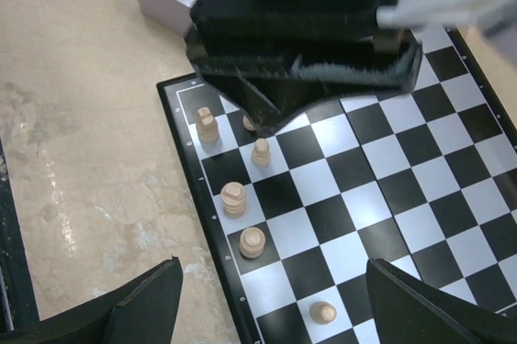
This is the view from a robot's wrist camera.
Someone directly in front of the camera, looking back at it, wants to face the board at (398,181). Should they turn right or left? left
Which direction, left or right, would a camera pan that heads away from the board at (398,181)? left
